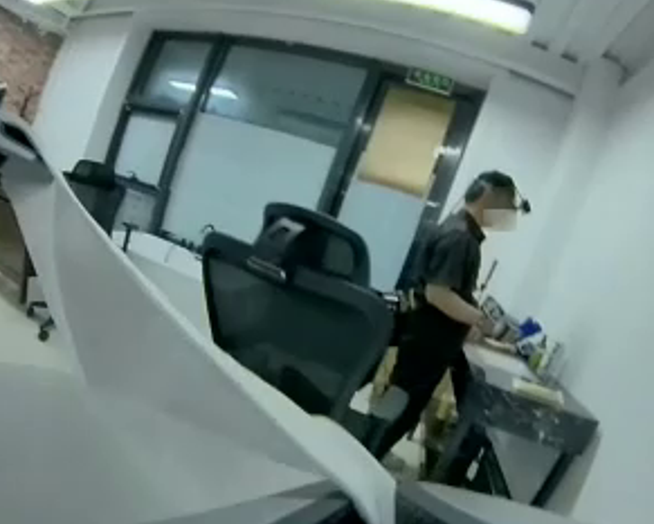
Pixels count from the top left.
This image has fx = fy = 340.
How far does the spot at pixel <598, 466> lie from the point of view of this shot?
[1] 35 cm [2] 165 cm [3] 76 cm
3
Could you estimate how far the spot at pixel <423, 136> is from the camera?
[1] 263 cm [2] 1737 cm [3] 926 cm [4] 493 cm
1
Find the real distance, not the image one, between the spot at pixel <151, 154> and the spot at pixel <268, 115>.
[1] 55 cm [2] 84 cm [3] 199 cm [4] 129 cm
4
